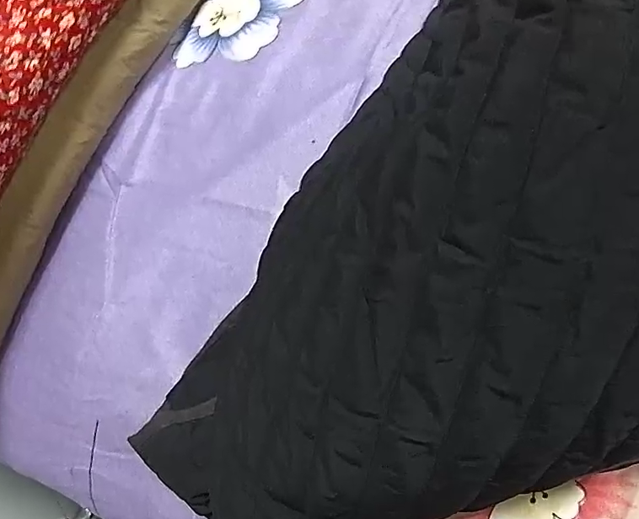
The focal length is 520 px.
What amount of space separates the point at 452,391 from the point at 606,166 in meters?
0.092

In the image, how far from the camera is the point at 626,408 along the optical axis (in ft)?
0.490

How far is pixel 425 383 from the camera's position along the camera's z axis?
0.173 metres

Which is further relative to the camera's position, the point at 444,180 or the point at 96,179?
the point at 96,179

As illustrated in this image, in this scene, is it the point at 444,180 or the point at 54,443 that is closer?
the point at 444,180

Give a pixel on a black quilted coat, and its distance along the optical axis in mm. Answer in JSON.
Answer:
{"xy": [584, 218], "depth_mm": 145}

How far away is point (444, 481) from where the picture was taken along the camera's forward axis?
17.6 cm

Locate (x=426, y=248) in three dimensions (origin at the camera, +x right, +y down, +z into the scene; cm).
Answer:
(3.7, -0.4, 17.5)

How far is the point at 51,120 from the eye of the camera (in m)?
0.334

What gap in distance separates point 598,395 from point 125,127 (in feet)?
1.262

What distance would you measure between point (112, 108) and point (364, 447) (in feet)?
1.088

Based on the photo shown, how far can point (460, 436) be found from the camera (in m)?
0.169

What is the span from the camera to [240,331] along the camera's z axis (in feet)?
0.848

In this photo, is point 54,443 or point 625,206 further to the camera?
point 54,443

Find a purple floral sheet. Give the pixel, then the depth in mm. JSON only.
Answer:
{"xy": [179, 252], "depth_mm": 339}

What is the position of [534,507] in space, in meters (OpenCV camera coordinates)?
(0.113, 0.127, 0.230)

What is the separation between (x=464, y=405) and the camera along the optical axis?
0.168 metres

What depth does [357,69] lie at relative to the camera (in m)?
0.357

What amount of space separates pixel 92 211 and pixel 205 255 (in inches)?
4.53
